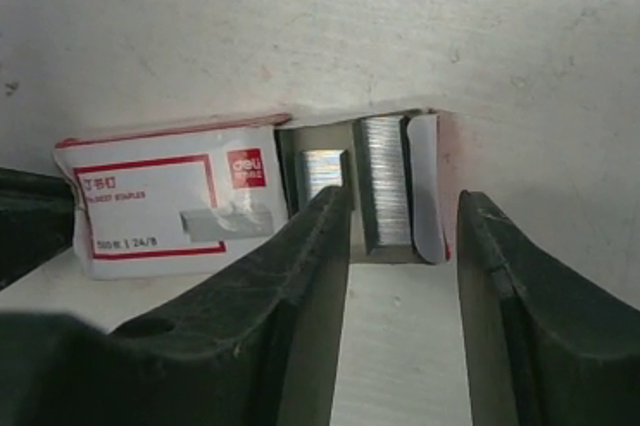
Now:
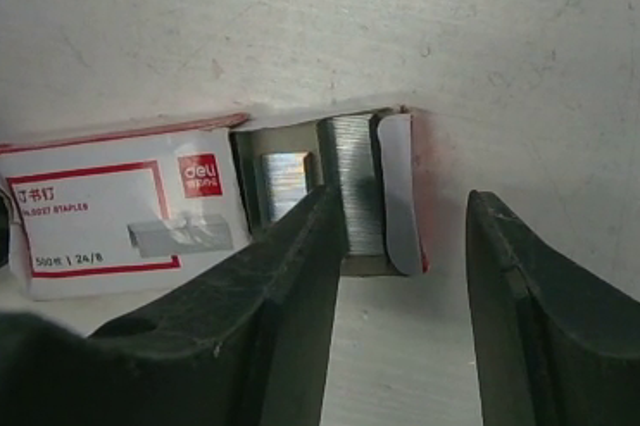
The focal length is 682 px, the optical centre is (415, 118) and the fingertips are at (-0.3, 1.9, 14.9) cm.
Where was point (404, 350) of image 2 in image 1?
[432, 335]
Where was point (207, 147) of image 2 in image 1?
[254, 143]
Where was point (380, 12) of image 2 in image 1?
[413, 22]
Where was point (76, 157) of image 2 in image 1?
[136, 150]
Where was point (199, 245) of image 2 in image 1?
[243, 232]
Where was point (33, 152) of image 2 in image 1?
[98, 145]
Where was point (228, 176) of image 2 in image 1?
[272, 169]
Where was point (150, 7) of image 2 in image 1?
[207, 18]
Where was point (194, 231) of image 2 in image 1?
[239, 219]
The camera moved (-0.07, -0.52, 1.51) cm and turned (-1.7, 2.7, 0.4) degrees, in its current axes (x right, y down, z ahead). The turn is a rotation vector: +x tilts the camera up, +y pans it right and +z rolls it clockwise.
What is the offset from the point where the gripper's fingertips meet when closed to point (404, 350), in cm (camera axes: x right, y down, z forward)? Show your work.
Match in image 1: (432, 335)
Lens distortion: small
Without the rotation = (432, 335) rotated by (1.7, -2.7, -0.4) degrees = (401, 313)
Disparity in y = 313 - 350 = -37 px
Pixels from centre = 313 - 118 = 195 px
Depth = (focal length * move down - pixels from centre * move ahead) / disparity = (682 * (-0.52) - 195 * 1.51) / (-37) = (-354.64 - 294.45) / (-37) = -649.09 / (-37) = 17.5 cm
Right of the camera = (x - centre x) * depth / focal length = (404 - 415) * 17.5 / 682 = -0.3 cm
Down from the camera = (y - centre y) * depth / focal length = (350 - 118) * 17.5 / 682 = 6.0 cm
From the fingertips = (right, down, depth) - fingertips = (-0.3, 6.0, 17.5) - (-0.3, 1.9, 14.9) = (0.0, 4.1, 2.6) cm
If I closed now, would that point be between the fingertips? no
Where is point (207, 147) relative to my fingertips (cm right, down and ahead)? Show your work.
Match in image 1: (254, 143)
Lens distortion: small
Without the rotation = (254, 143) rotated by (1.7, -2.7, -0.4) degrees = (220, 124)
Disparity in y = 124 - 147 = -23 px
Pixels from centre = 124 - 118 = 6 px
Depth = (focal length * move down - pixels from centre * move ahead) / disparity = (682 * (-0.52) - 6 * 1.51) / (-23) = (-354.64 - 9.06) / (-23) = -363.7 / (-23) = 15.8 cm
Right of the camera = (x - centre x) * depth / focal length = (207 - 415) * 15.8 / 682 = -4.8 cm
Down from the camera = (y - centre y) * depth / focal length = (147 - 118) * 15.8 / 682 = 0.7 cm
From the fingertips = (right, down, depth) - fingertips = (-4.8, 0.7, 15.8) - (-0.3, 1.9, 14.9) = (-4.5, -1.2, 0.9) cm
If I closed now, would that point be between the fingertips? maybe
